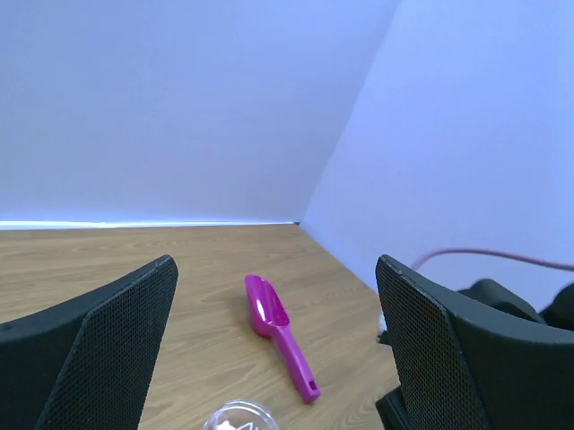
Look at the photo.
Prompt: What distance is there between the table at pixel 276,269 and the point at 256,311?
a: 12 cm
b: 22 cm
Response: b

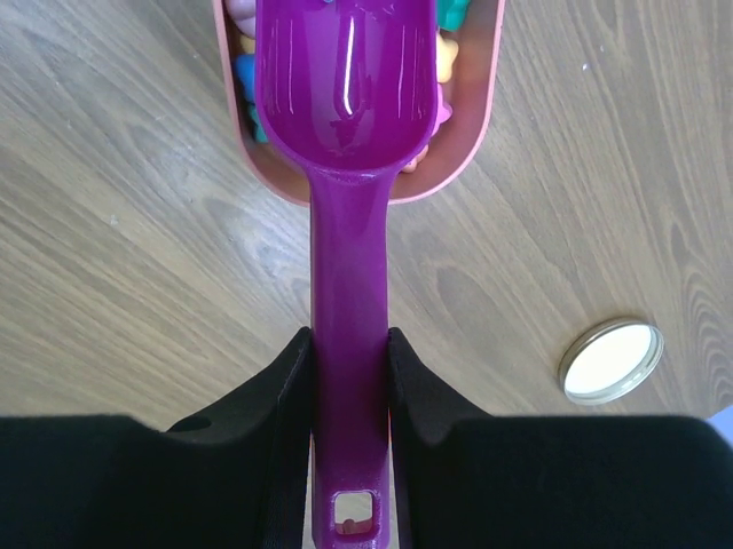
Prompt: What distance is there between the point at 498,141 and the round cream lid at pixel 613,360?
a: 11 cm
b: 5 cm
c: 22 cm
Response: c

